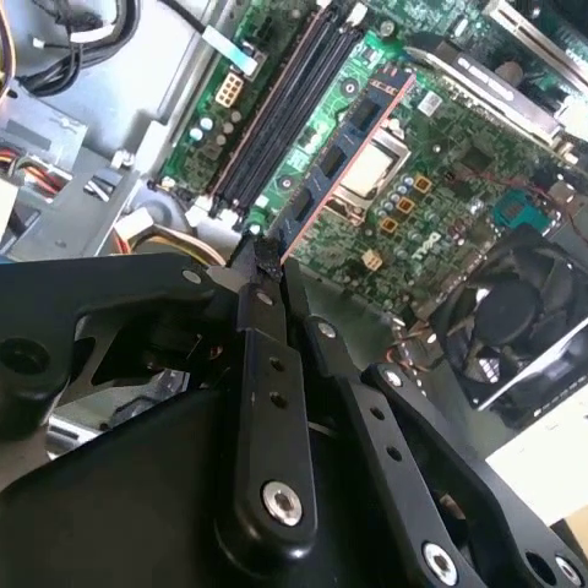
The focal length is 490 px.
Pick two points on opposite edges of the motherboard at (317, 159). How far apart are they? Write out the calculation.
Real span ≈ 24.9 cm
Edges: (169, 159), (576, 159)
Span in the image = 576 − 169 = 407 px
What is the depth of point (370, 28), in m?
0.29
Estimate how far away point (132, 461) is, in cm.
6.7
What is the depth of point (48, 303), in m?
0.08
